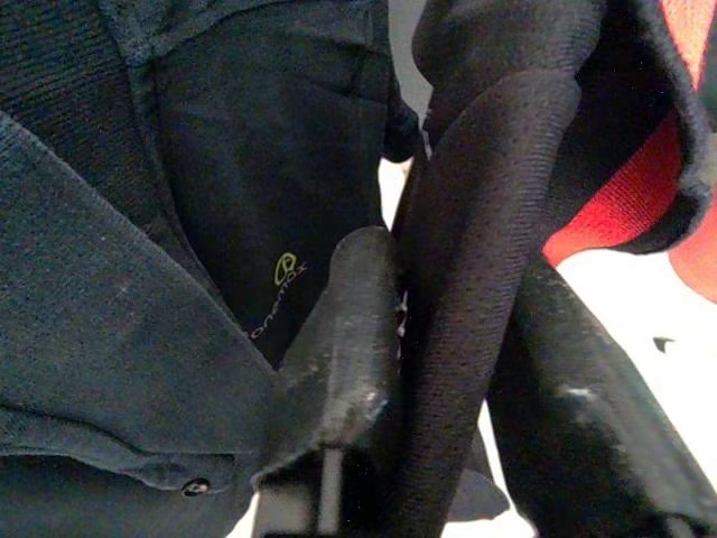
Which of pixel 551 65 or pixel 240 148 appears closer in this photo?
pixel 551 65

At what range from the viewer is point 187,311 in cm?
13.8

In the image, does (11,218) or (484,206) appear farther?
(11,218)

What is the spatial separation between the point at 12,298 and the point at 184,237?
7.1 cm

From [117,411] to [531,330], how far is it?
0.125 m

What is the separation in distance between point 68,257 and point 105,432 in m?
0.061

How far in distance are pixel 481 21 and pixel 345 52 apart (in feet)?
0.467

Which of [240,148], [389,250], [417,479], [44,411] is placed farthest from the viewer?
[240,148]

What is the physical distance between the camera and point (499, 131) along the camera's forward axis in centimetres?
6.4

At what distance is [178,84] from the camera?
0.467ft

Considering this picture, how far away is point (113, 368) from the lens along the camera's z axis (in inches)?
4.94

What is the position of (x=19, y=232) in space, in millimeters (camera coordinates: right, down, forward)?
(-73, -6, 96)

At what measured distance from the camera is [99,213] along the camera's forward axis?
0.348 feet

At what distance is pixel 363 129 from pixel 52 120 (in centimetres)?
16.0

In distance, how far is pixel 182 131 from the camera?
0.496 feet

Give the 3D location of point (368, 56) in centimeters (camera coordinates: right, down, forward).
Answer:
(0.5, -10.2, 22.1)

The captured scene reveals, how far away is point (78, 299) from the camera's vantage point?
11.0cm

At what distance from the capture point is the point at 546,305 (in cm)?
6.2

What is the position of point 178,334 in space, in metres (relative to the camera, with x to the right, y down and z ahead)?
(-0.055, 0.022, 0.138)

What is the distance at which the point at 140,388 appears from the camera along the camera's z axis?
136 millimetres

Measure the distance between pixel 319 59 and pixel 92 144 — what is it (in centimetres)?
11.3

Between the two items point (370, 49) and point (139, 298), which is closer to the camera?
point (139, 298)

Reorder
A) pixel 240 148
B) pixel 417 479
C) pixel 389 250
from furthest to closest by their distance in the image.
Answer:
pixel 240 148
pixel 389 250
pixel 417 479
